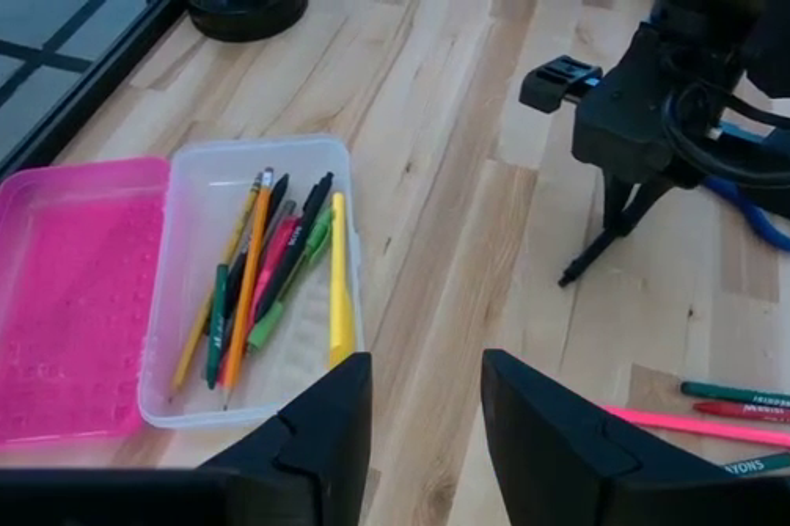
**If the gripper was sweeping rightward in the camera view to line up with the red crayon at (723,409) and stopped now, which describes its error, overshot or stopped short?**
Stopped short

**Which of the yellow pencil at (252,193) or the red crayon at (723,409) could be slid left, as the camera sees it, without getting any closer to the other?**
The yellow pencil

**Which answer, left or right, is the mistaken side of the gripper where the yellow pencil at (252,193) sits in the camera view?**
Right

